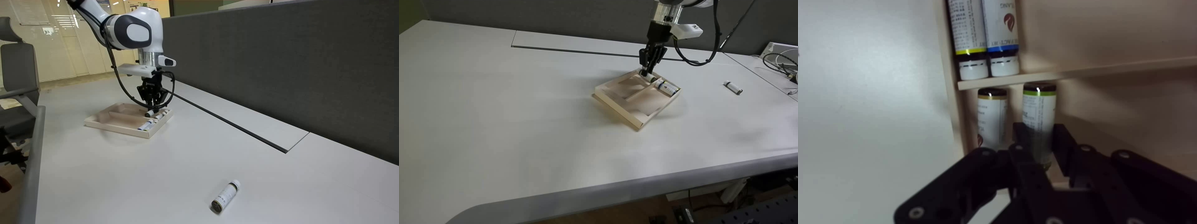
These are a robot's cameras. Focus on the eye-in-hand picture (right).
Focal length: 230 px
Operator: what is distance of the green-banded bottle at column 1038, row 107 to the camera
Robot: 0.161 metres
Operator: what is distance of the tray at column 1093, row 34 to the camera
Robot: 0.187 metres
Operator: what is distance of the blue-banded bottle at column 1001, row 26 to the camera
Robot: 0.163 metres
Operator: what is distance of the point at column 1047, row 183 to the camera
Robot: 0.091 metres
